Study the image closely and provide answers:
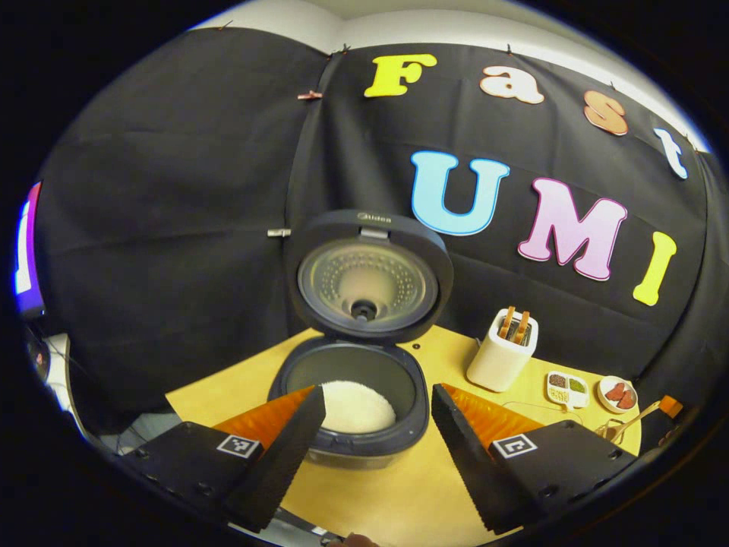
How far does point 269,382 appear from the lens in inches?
17.79

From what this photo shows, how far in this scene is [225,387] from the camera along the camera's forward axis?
40.4 centimetres

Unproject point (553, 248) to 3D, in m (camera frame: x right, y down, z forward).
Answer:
(0.585, -0.095, 0.586)

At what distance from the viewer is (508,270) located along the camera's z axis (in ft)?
2.232

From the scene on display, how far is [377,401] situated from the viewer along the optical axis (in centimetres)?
38.3

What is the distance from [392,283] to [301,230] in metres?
0.146

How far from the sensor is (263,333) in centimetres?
103.3

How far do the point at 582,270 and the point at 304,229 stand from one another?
799 millimetres

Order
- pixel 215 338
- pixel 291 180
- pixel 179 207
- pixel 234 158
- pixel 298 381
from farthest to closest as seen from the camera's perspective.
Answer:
pixel 291 180 > pixel 215 338 > pixel 234 158 > pixel 179 207 > pixel 298 381

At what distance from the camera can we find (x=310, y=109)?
831 mm

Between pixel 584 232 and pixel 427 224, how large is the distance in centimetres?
54.0

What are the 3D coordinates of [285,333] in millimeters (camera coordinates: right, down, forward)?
(-399, 334, 1133)

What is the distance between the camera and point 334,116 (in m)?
0.808

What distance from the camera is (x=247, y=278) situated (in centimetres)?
90.5

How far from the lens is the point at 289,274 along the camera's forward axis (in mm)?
329

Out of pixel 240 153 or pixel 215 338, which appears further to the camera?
pixel 215 338

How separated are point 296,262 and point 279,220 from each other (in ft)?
2.427

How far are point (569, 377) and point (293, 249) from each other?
32.11 inches

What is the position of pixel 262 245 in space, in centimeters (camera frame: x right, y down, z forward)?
(-41.7, -13.2, 92.3)

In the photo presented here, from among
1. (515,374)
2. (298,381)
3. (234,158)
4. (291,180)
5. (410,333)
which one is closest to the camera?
(298,381)

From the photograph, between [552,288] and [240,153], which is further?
[240,153]

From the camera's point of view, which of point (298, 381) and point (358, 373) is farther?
point (358, 373)

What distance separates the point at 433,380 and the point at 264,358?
16.34 inches
